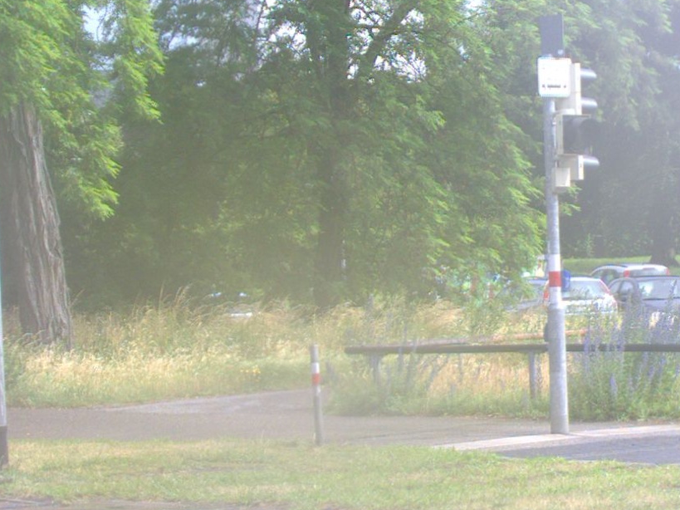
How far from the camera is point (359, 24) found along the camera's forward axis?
4174 cm

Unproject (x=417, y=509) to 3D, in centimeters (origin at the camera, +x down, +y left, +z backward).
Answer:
(166, -51, -1860)

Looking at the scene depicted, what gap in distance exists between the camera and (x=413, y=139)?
41375 millimetres

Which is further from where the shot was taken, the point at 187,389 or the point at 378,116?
the point at 378,116

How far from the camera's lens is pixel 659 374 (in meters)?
28.5

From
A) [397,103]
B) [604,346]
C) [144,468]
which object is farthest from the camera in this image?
[397,103]

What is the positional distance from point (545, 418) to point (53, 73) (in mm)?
7262

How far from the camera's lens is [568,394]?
29320mm

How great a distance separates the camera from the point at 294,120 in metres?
44.6

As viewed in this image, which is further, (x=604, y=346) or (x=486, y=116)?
(x=486, y=116)

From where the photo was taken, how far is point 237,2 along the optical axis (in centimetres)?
4192

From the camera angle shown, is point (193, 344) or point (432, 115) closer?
point (193, 344)

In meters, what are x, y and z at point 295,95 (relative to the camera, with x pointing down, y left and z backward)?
(-2.54, 0.70, -45.70)

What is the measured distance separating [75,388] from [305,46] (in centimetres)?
1446

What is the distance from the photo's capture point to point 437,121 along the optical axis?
43.8 meters

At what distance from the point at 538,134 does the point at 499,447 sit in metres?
21.4

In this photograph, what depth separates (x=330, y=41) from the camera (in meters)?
46.9

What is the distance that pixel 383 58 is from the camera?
4182 cm

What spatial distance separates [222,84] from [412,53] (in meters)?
3.60

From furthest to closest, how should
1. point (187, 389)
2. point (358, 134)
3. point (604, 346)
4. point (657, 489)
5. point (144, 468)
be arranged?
point (358, 134) > point (187, 389) > point (604, 346) > point (144, 468) > point (657, 489)

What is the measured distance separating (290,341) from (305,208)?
7.42m

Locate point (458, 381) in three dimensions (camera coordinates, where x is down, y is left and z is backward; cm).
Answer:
(137, -129, -3086)

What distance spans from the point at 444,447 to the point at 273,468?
1.89 m
